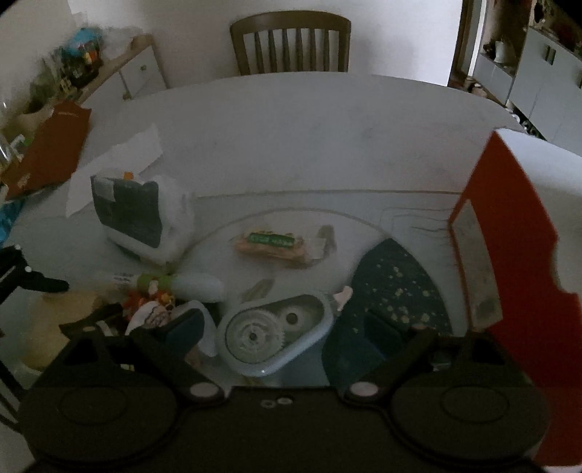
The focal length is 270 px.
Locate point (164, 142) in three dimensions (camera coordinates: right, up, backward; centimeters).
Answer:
(-16.0, 14.1, -31.7)

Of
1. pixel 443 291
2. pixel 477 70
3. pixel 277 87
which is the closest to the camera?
pixel 443 291

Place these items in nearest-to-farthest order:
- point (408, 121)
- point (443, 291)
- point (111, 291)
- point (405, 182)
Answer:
point (443, 291), point (111, 291), point (405, 182), point (408, 121)

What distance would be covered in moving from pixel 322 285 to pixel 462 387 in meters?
0.149

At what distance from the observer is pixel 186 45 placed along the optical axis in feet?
2.658

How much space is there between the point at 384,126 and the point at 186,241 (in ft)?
0.869

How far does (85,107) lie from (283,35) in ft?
2.429

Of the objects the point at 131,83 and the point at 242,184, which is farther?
the point at 131,83

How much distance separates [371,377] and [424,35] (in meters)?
1.241

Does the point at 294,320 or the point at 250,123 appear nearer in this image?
the point at 294,320

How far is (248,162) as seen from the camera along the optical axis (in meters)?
0.276

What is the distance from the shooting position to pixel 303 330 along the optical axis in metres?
0.167

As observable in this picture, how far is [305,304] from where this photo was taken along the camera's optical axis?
177mm

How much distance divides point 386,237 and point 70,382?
0.729ft

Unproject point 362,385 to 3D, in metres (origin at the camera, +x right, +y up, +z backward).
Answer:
(0.019, -0.033, -0.059)

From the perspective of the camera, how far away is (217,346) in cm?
16.7

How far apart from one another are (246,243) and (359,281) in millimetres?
90

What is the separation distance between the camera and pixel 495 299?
0.444 ft

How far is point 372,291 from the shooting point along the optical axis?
7.54 inches

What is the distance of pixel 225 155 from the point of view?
28.6cm

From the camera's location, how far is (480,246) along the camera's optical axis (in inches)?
6.22

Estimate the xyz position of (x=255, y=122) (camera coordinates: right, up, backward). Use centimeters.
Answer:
(-3.8, 16.1, -31.8)

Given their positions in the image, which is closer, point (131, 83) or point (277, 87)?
point (277, 87)
